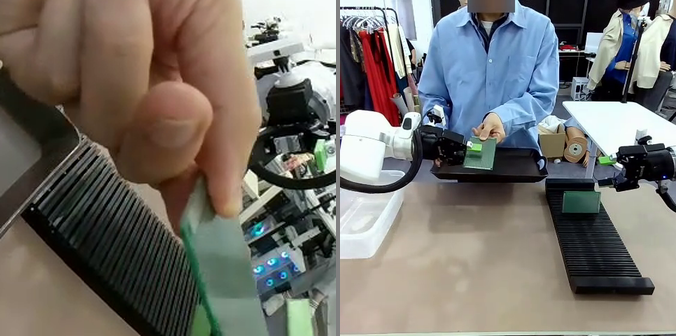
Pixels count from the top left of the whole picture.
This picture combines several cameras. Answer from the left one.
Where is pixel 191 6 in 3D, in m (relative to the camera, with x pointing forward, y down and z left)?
(0.126, -0.049, -0.006)

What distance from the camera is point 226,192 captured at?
0.446 ft

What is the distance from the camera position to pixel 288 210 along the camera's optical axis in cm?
240.4

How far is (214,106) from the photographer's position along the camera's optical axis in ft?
0.44

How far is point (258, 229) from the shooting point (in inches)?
102.96

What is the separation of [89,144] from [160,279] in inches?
7.96

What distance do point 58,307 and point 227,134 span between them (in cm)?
33.5

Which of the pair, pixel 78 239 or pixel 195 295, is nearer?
pixel 78 239

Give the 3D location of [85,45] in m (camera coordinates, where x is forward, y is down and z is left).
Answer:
(0.119, -0.035, 0.024)

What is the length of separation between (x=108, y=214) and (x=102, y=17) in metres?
0.44

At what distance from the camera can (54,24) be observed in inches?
4.75

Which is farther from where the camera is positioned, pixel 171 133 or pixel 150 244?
pixel 150 244

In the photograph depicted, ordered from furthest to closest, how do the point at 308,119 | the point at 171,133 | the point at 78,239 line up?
the point at 308,119
the point at 78,239
the point at 171,133

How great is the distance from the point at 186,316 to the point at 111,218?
15.8cm

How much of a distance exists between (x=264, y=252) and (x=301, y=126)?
234.6cm

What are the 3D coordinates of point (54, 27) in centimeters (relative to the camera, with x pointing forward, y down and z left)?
(12.1, -4.1, 3.4)

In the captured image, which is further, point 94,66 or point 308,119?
point 308,119

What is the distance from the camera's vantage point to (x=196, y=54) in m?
0.13

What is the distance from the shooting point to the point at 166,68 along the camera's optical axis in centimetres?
14.2

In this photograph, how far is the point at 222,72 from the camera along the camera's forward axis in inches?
5.14

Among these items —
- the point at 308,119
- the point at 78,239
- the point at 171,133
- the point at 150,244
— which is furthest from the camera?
the point at 150,244

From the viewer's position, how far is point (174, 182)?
0.14m
